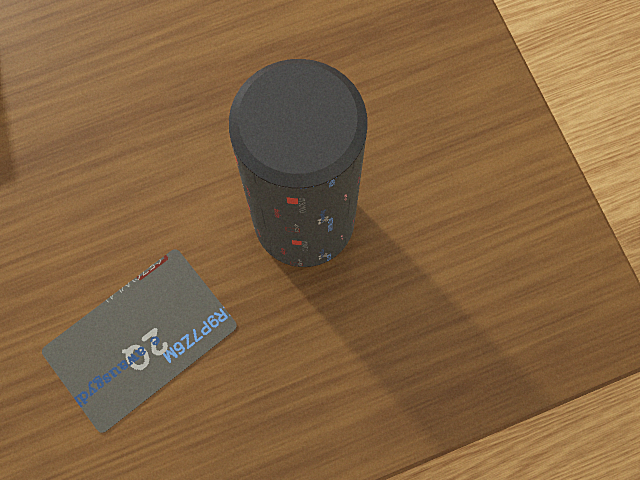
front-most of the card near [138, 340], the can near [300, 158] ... The can
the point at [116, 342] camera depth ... 43.0 cm
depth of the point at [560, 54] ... 127.4 cm
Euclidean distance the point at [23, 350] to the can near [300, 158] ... 20.3 cm
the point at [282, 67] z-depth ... 32.5 cm
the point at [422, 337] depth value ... 43.2 cm
